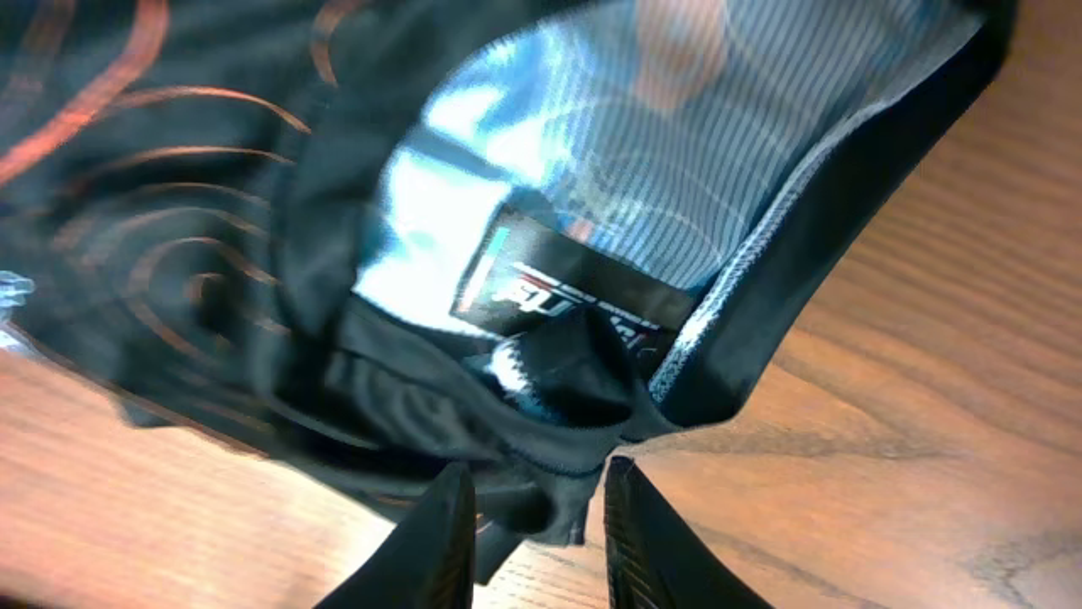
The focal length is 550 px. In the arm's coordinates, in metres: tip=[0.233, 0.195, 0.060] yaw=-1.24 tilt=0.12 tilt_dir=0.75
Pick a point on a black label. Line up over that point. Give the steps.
Black label: at (538, 276)
Spot straight below the gripper: (543, 406)
Offset right in the picture ≈ -0.002 m
Offset up in the picture ≈ 0.029 m
Picture right, in the arm's axes = (cos(yaw), sin(yaw)) = (cos(-1.24), sin(-1.24)) = (0.325, -0.946)
Picture up, in the arm's axes = (-sin(yaw), cos(yaw)) = (0.946, 0.325)
Move = offset right · picture right + offset up · picture up = -0.002 · (0.325, -0.946) + 0.029 · (0.946, 0.325) = (0.027, 0.011) m
Goal = tip + move = (0.233, 0.195) + (0.027, 0.011) = (0.260, 0.206) m
Length of the move = √(0.027² + 0.011²) = 0.029 m
Lined up to begin with (within 0.02 m)? 0.029 ≥ 0.02, so no
